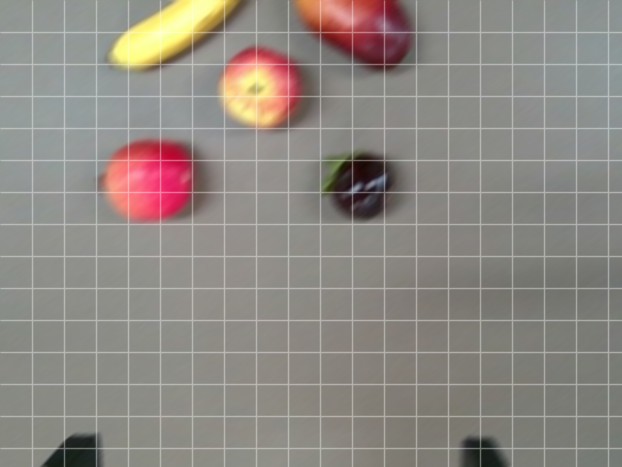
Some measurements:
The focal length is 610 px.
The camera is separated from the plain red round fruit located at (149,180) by 54.5 cm.
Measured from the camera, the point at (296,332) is 62.3 cm away.
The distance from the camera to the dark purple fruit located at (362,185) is 54.5 cm.
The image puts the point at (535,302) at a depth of 60.1 cm.
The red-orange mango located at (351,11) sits 51.8 cm from the camera.
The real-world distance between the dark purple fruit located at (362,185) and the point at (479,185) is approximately 12.3 cm.
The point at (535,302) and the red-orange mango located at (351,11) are 32.8 cm apart.
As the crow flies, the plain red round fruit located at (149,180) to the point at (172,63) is 12.6 cm.
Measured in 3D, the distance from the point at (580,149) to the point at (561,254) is 10.3 cm.
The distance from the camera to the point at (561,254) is 59.1 cm.
